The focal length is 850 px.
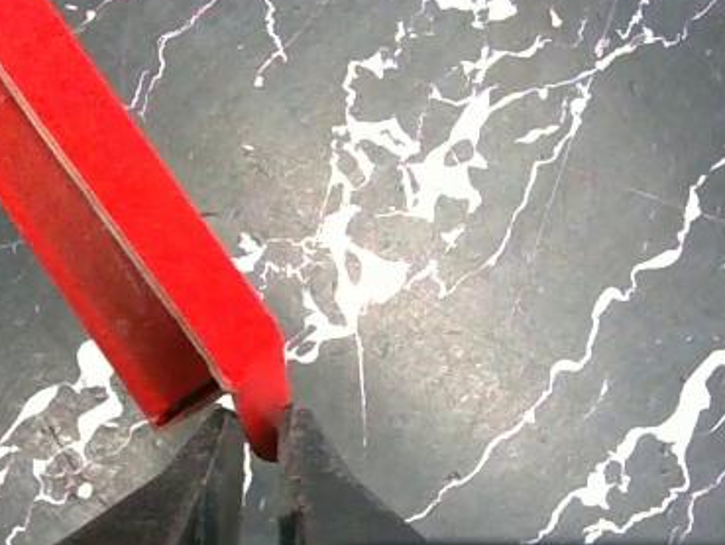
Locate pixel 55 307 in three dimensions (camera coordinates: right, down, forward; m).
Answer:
(-0.082, 0.010, 0.223)

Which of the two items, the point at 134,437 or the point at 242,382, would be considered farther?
the point at 134,437

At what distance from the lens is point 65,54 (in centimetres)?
14.5

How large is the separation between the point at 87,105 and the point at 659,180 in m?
0.166

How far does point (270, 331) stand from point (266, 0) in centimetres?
12.0

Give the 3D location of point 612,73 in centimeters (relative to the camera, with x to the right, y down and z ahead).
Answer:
(6.9, -5.5, 24.6)

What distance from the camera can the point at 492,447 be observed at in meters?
0.239

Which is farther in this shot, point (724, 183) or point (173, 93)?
point (724, 183)

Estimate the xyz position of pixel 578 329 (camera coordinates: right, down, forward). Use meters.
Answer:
(0.060, 0.016, 0.243)

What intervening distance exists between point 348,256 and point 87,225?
0.312 feet

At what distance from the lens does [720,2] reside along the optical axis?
0.822 ft

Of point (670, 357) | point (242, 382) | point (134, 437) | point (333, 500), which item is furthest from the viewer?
point (670, 357)

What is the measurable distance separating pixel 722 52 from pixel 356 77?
0.341 feet

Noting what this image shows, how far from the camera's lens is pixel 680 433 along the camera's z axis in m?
0.247

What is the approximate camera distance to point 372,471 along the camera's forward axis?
9.22 inches

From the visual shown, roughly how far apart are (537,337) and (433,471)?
0.047 meters

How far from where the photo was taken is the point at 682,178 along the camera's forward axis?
0.814 feet

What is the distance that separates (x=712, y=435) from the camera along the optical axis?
9.76 inches

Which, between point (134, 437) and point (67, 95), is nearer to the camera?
point (67, 95)

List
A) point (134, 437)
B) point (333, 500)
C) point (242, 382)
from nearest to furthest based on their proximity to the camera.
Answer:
point (333, 500), point (242, 382), point (134, 437)

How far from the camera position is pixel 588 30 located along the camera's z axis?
24.5 centimetres

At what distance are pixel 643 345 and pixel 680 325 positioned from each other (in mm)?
12

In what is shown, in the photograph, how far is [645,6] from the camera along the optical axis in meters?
0.247
